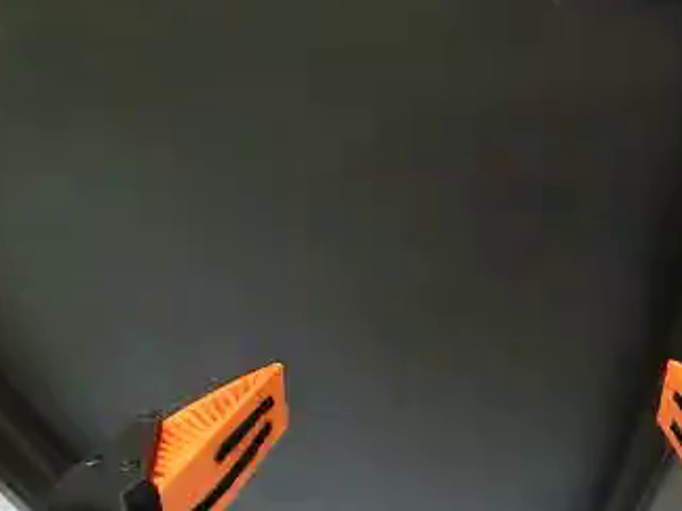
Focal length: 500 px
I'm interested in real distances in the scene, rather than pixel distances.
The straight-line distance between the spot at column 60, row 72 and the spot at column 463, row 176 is 341 mm.
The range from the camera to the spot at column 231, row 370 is 680 mm.
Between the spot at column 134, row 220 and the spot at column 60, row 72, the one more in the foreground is the spot at column 60, row 72.
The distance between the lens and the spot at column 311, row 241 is 497 mm.
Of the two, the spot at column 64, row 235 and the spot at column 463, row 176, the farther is the spot at column 64, row 235.
